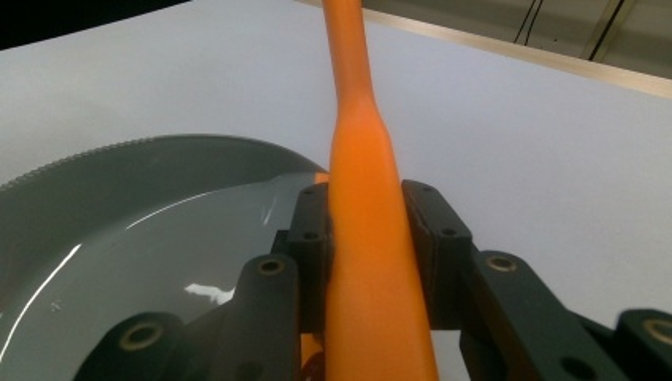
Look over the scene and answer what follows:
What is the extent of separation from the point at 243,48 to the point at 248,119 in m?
0.134

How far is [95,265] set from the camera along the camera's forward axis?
15.8 centimetres

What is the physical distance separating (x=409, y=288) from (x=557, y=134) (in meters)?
0.220

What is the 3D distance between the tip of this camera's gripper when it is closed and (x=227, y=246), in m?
0.084

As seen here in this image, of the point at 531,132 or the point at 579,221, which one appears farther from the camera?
the point at 531,132

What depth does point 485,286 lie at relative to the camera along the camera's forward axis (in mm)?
62

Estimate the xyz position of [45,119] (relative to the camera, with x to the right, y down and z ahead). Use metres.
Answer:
(-0.210, -0.050, 0.247)

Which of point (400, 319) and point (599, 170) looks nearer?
point (400, 319)

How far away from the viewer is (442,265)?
3.02 inches

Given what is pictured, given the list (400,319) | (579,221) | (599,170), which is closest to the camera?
(400,319)

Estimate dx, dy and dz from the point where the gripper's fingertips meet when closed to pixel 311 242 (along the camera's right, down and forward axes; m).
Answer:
(-0.014, 0.005, -0.035)

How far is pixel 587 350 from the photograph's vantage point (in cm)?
4.7

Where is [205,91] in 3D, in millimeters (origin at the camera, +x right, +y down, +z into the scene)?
(-105, -80, 278)

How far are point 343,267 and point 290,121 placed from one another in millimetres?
182

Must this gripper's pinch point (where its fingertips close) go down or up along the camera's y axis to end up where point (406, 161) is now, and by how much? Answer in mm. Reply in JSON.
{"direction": "up", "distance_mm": 24}

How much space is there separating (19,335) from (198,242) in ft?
0.241

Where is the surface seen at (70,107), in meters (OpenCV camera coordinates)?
(-0.201, -0.063, 0.259)

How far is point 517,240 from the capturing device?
0.558 ft

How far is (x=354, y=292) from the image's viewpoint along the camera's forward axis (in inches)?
3.01

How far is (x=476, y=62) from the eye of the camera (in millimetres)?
319

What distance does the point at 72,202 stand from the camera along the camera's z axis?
16.1 cm

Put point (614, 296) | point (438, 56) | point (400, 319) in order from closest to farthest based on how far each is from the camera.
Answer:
1. point (400, 319)
2. point (614, 296)
3. point (438, 56)

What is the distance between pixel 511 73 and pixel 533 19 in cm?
111.4

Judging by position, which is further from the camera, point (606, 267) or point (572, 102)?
point (572, 102)

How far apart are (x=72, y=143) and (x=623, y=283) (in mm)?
321

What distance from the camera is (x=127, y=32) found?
0.372 meters

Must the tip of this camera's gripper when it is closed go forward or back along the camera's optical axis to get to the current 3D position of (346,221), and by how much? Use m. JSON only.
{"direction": "back", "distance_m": 0.020}
